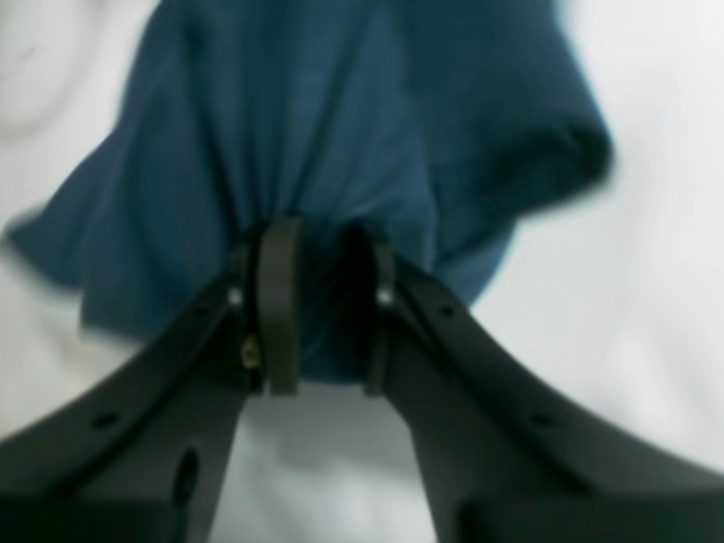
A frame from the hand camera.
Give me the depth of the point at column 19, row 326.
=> That's 19.8cm.
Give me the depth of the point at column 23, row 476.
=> That's 4.3cm.
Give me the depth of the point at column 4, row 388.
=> That's 19.5cm.
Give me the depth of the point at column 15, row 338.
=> That's 19.8cm.
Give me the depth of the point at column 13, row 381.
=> That's 19.4cm.
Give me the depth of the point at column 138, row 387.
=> That's 6.1cm.
